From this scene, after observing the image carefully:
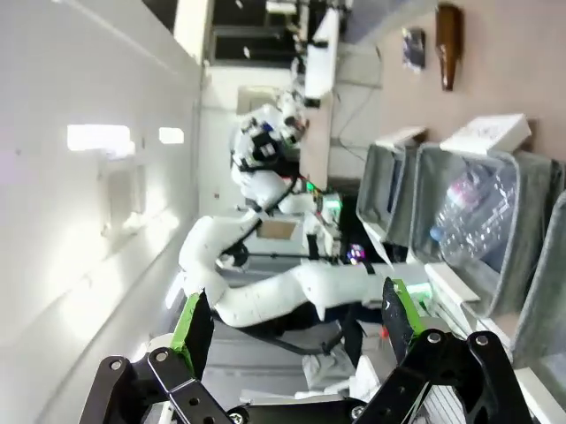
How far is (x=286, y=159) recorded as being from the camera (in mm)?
910

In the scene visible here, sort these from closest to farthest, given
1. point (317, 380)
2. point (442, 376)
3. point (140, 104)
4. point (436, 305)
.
point (442, 376) < point (436, 305) < point (317, 380) < point (140, 104)

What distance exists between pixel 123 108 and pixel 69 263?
5.466 feet

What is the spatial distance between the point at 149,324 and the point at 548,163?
368.8cm

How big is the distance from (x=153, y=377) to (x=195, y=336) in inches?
1.09

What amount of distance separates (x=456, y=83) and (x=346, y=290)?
56.5 centimetres

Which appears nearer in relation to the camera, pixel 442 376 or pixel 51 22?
pixel 442 376

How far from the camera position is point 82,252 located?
2108 mm

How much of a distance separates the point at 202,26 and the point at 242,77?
117.0cm

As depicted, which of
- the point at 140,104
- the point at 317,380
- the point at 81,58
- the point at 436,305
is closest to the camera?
the point at 436,305

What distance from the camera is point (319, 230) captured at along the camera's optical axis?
2.077 metres

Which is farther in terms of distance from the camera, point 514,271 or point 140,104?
point 140,104

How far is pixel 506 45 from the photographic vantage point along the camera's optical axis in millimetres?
371

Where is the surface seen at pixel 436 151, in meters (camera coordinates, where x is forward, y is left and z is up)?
(0.506, -0.258, 0.114)

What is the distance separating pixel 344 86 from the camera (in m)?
1.972

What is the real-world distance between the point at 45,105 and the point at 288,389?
3484mm

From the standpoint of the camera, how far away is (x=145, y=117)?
10.963 feet

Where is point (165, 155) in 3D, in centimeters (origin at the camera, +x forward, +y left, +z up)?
(400.4, 160.8, 82.0)

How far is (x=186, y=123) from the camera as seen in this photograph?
15.932 feet

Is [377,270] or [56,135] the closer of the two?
[377,270]

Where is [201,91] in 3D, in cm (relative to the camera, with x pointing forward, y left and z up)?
(521.5, 151.0, 222.0)

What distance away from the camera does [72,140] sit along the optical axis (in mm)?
1993

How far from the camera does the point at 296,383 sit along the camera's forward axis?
329.1cm
